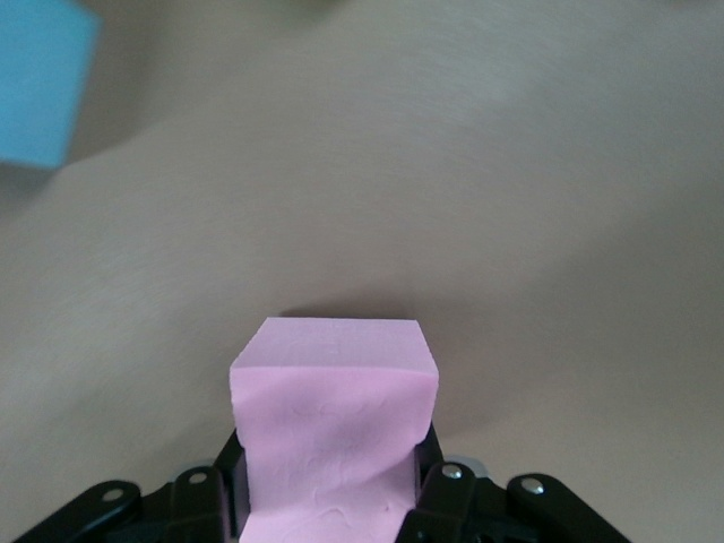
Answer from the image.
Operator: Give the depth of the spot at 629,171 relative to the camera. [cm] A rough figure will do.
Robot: 18 centimeters
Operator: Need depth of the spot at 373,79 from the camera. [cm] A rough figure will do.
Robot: 17 centimeters
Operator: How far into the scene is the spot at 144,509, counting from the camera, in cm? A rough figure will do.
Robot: 11 centimeters
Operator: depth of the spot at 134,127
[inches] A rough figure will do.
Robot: 7 inches
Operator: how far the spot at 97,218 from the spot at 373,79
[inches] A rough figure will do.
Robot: 5 inches
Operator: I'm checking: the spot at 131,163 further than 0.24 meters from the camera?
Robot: no
